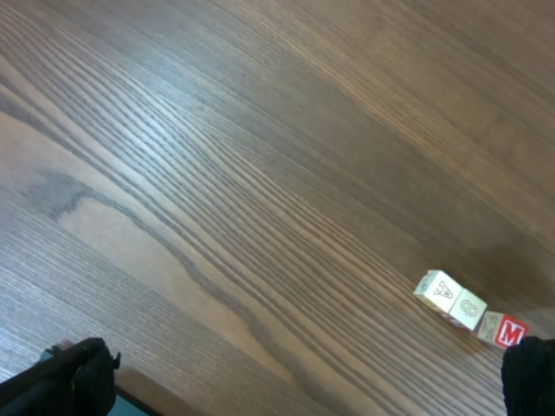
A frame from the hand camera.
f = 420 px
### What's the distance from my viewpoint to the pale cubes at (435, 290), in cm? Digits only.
38.0

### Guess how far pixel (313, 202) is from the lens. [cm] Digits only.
41.2

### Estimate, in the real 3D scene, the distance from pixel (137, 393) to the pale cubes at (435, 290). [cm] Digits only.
28.6

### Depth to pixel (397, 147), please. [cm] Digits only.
43.0

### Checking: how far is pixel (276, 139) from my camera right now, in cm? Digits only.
41.8

